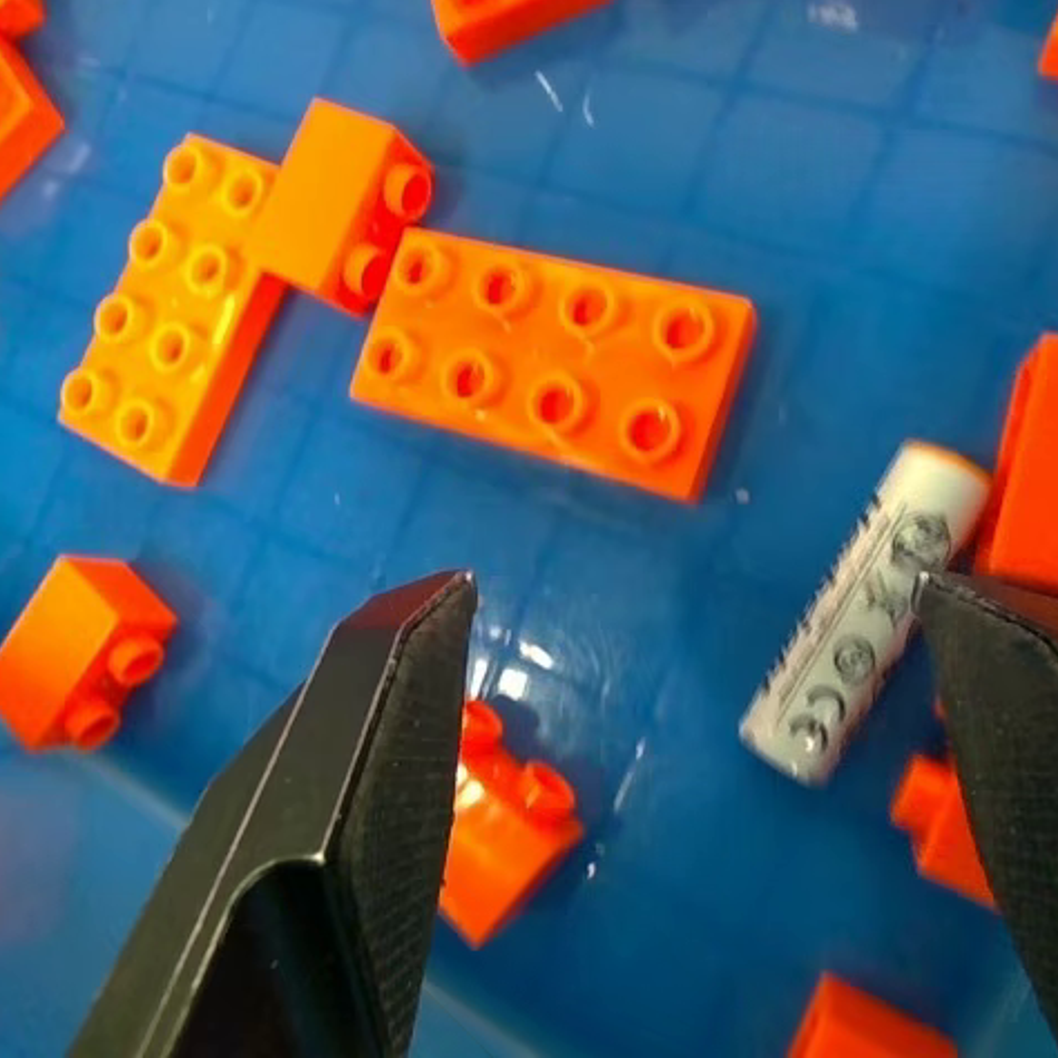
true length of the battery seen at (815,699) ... 5 centimetres
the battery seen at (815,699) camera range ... 12 centimetres
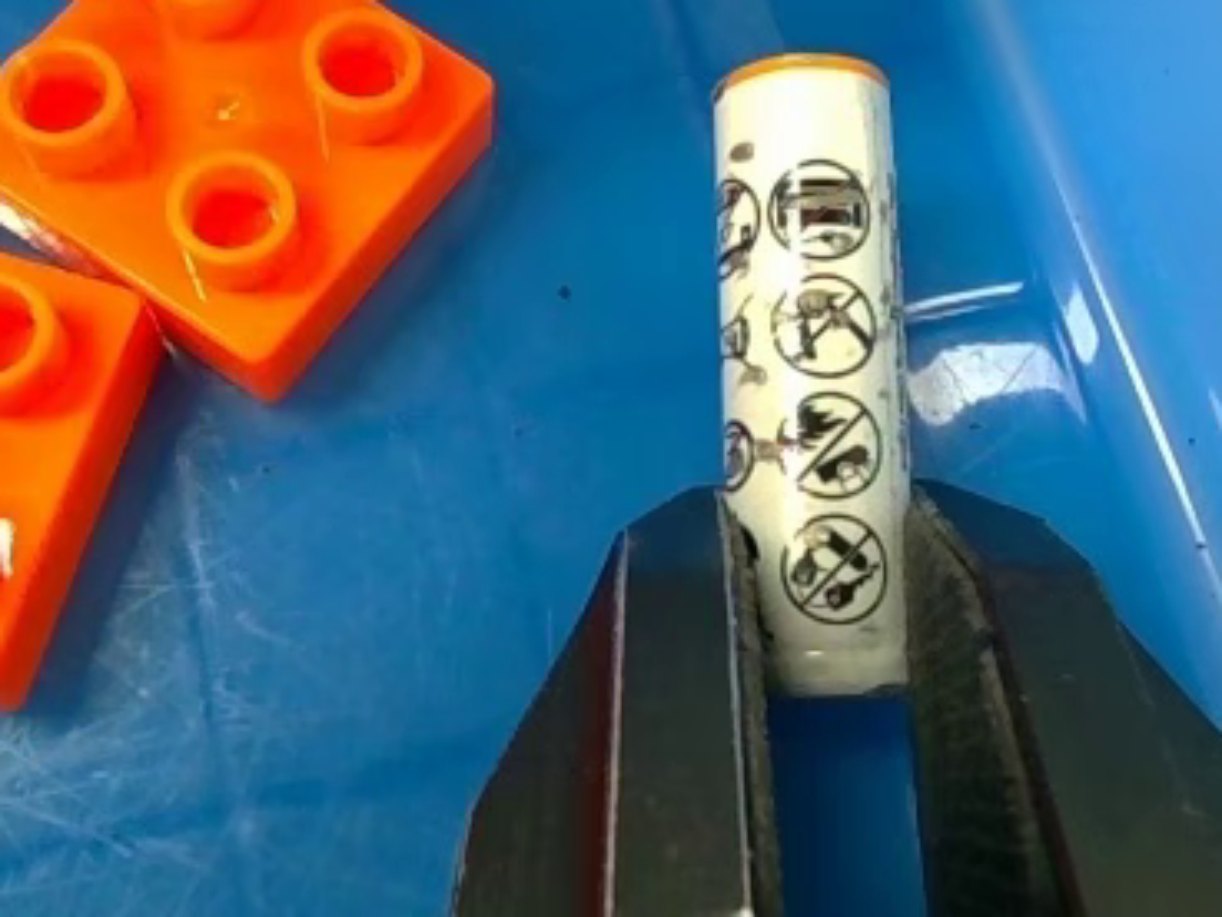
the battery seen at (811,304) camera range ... 10 centimetres
